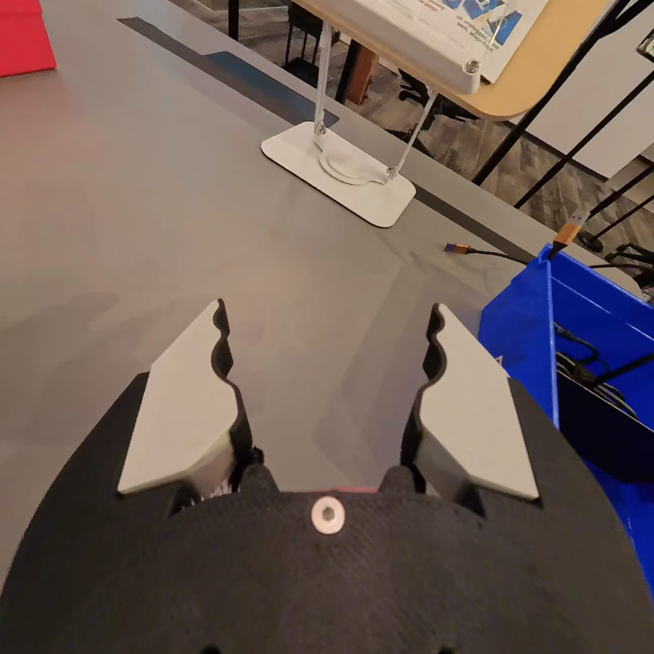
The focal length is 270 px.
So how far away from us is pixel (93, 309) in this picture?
about 21.7 centimeters
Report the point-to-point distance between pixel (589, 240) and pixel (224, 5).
about 393.7 centimeters
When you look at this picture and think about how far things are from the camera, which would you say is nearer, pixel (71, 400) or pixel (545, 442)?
pixel (545, 442)
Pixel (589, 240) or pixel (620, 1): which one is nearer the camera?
pixel (620, 1)
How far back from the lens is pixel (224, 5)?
about 255.6 centimeters
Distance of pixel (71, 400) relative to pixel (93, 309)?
about 7.3 centimeters
